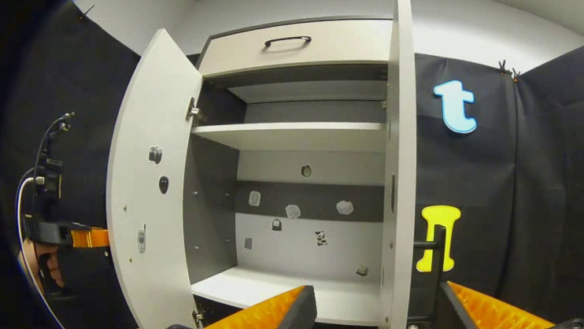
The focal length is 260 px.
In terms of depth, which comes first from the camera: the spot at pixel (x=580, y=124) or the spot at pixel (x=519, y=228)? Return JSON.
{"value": "spot at pixel (x=580, y=124)"}
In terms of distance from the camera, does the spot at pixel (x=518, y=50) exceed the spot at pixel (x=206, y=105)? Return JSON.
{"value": true}
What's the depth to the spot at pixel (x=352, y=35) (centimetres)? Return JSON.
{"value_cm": 45.5}
